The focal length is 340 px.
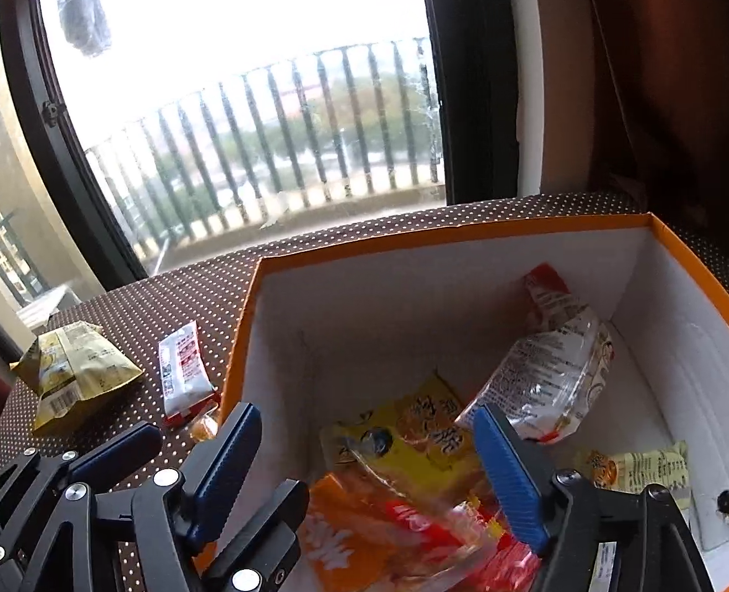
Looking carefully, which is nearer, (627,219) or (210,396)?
(627,219)

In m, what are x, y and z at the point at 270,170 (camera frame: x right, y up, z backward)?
(-0.182, 0.247, -0.621)

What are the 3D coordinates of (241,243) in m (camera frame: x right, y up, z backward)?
(-0.270, 0.119, -0.715)

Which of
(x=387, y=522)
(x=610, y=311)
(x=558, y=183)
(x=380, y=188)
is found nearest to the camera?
(x=387, y=522)

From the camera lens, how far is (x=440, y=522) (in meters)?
0.140

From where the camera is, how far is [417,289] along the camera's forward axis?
0.223 meters

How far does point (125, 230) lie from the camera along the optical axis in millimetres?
617

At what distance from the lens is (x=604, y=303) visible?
0.772ft

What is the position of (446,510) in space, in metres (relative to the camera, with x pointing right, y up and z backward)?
(0.042, -0.109, -0.146)

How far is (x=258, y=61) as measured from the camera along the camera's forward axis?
47.2 centimetres

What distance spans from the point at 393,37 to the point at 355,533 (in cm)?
65.7

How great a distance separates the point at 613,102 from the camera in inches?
13.29

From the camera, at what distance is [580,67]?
0.341m

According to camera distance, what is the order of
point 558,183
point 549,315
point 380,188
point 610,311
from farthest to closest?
point 380,188 → point 558,183 → point 610,311 → point 549,315

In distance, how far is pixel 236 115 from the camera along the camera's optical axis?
53.3 centimetres

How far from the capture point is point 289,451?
185 mm

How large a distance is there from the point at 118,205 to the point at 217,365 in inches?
21.44

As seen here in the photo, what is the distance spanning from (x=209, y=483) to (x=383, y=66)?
0.632 metres

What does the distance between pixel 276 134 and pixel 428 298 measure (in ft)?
1.654

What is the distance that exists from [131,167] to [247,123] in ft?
0.853

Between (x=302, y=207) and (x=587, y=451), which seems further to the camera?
(x=302, y=207)

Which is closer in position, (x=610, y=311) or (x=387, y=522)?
(x=387, y=522)

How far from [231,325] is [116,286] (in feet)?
1.587
